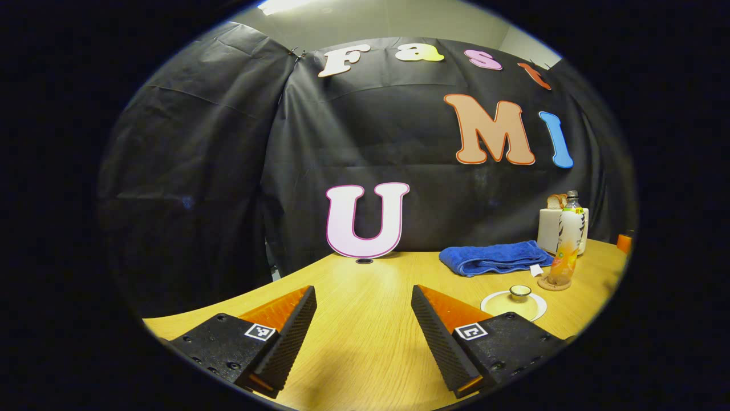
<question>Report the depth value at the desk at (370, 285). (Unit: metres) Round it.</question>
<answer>About 0.38 metres from the camera.</answer>
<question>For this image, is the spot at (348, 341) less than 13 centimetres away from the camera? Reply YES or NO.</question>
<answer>NO</answer>
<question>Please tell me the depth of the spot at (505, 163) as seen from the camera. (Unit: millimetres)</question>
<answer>Somewhere near 537 millimetres.</answer>
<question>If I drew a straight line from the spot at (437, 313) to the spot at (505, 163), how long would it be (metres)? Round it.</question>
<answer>Around 0.72 metres, point to point.</answer>
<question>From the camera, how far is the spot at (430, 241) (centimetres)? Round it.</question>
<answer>Approximately 67 centimetres.</answer>
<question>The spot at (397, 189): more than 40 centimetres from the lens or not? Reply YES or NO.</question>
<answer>YES</answer>
